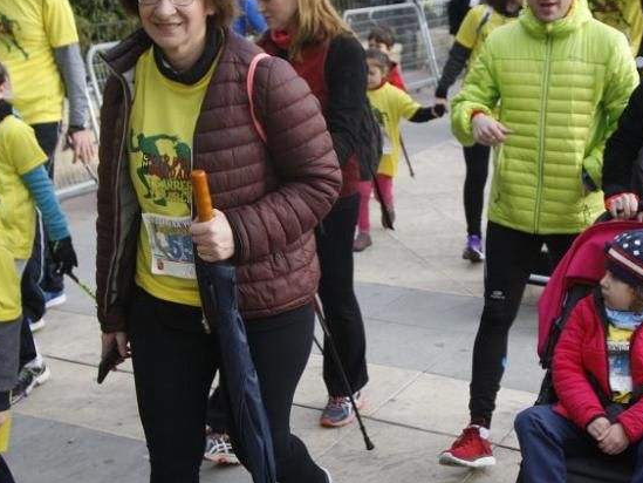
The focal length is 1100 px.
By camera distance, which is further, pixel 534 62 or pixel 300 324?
pixel 534 62

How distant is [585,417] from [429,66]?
1151 centimetres

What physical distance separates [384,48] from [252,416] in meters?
5.25

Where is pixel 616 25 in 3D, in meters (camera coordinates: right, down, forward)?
(2.07, -1.52, 7.65)

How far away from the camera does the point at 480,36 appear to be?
23.4ft

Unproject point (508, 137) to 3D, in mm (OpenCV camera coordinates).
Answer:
(769, -425, 4493)

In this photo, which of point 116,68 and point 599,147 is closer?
point 116,68

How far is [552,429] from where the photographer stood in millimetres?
3377

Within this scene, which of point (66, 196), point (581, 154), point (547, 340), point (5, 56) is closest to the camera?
point (547, 340)

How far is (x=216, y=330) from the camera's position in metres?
3.00

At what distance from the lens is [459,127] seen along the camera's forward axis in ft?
14.7

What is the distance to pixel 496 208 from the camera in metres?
4.43

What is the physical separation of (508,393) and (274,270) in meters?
2.42

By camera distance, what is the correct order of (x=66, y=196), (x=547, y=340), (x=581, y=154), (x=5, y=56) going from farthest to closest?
(x=66, y=196)
(x=5, y=56)
(x=581, y=154)
(x=547, y=340)

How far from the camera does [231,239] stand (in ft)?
9.35

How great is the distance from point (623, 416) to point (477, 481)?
1.19 metres

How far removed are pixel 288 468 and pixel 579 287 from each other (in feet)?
3.82

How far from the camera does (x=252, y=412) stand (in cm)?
304

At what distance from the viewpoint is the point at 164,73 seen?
305 centimetres

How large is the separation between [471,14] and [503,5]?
0.45m

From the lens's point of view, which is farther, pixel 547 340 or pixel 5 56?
pixel 5 56

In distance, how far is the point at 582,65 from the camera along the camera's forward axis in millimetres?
4325

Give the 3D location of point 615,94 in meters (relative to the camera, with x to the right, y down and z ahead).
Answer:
(1.17, -0.59, 4.35)
